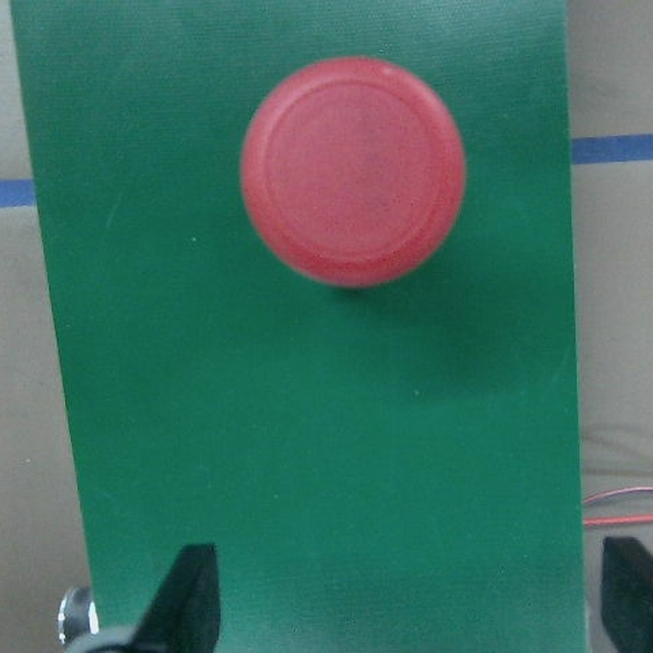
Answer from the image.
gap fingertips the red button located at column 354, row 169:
96 millimeters
